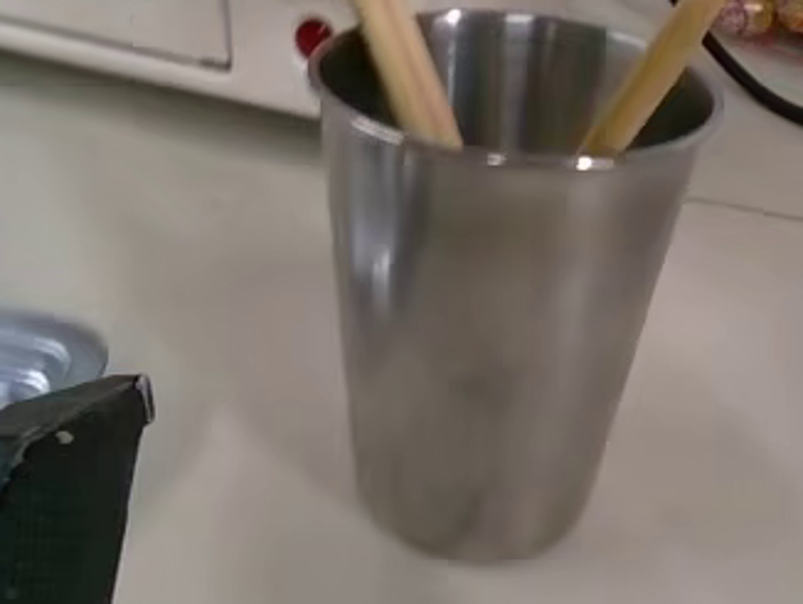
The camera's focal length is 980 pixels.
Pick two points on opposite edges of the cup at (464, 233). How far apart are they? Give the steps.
Actual span ~ 10.1 cm
Opposite edges: (371, 511), (538, 16)
Span in pixels = sqrt((538 - 371)**2 + (511 - 16)**2) = 522 px
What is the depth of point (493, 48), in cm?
18.4
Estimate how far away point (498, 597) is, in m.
0.18
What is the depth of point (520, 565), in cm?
19.1
